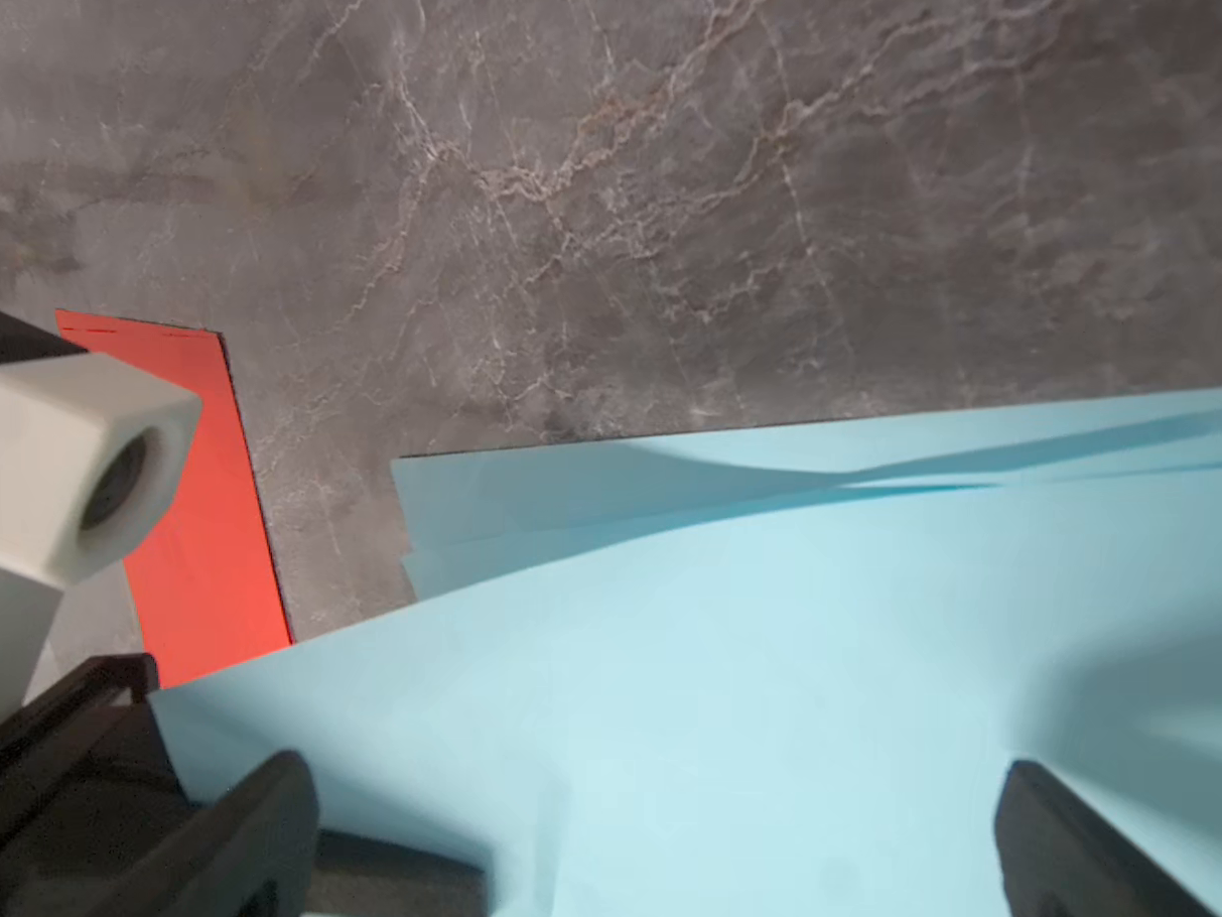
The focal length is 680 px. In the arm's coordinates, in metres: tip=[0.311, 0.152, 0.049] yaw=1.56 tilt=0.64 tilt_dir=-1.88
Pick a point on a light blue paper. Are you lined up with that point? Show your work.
Light blue paper: at (710, 759)
Where the gripper would land if lowered straight down: (772, 658)
Offset right in the image ~ -0.010 m
Offset up in the image ~ -0.022 m
Image right, in the arm's axes = (cos(yaw), sin(yaw)) = (cos(1.56), sin(1.56)) = (0.011, 1.000)
Image up, in the arm's axes = (-sin(yaw), cos(yaw)) = (-1.000, 0.011)
Move = offset right * image right + offset up * image up = -0.010 * (0.011, 1.000) + (-0.022) * (-1.000, 0.011) = (0.022, -0.010) m
Goal = tip + move = (0.311, 0.152) + (0.022, -0.010) = (0.333, 0.142) m
Length of the move = sqrt(0.022**2 + (-0.010)**2) = 0.024 m
Lined up (within 0.02 m)? 0.024 >= 0.02, so no
